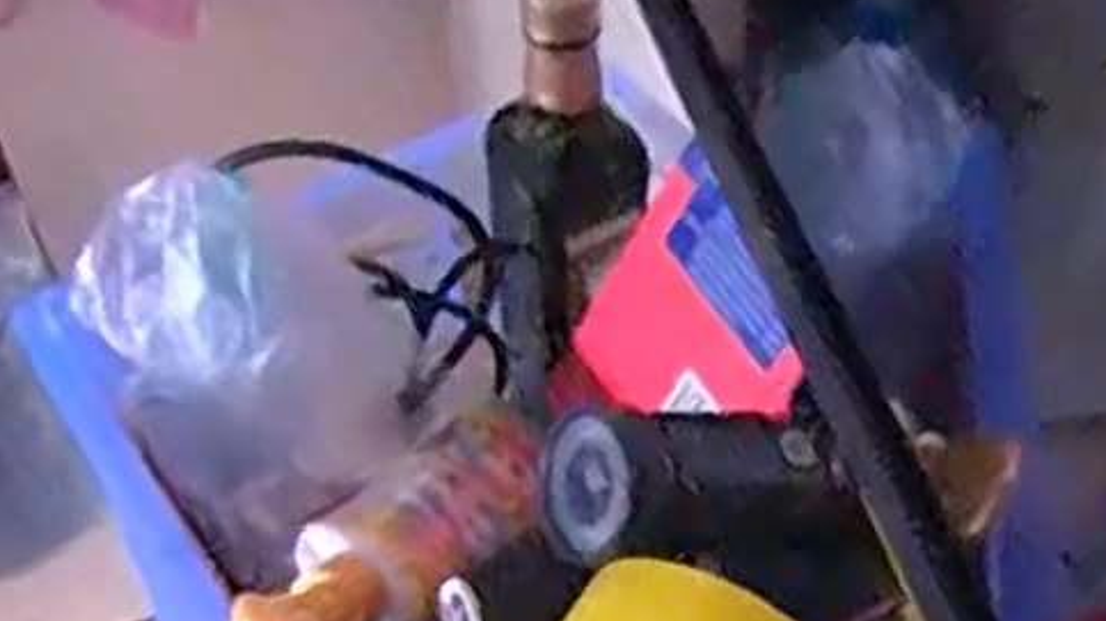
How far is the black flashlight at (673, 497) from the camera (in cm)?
51.8
